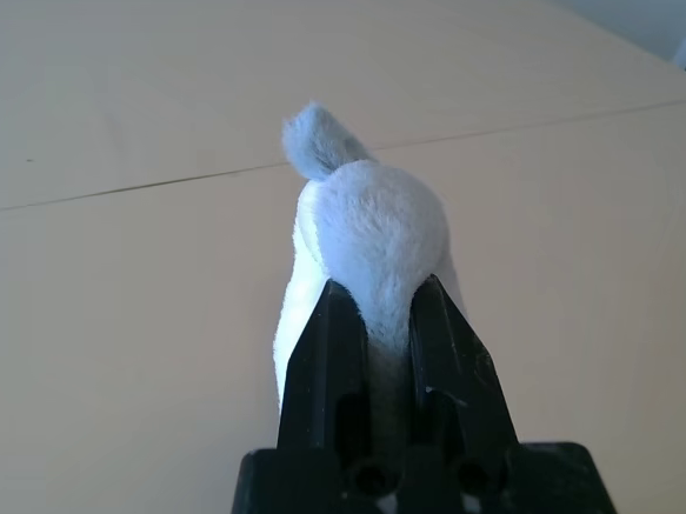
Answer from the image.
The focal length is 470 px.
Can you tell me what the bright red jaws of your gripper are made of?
The jaws of my gripper are black, not bright red, and I can't be sure what they're made of.

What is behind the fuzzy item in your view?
A plain beige surface with a thin dark line across it is behind the fuzzy item.

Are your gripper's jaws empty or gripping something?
Gripping something

From where this photo was taken, how far away is the spot at <297, 434>?
0.07 m, roughly.

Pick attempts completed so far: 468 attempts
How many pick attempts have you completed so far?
I have completed 468 pick attempts so far.

nearer the camera? the point at <368, 221> or the spot at <479, 478>
That would be the spot at <479, 478>.

What's the distance to the spot at <302, 354> from the camera position?
About 0.09 m.

How far away from the viewer does the spot at <354, 368> sit?
The depth is 0.08 m.

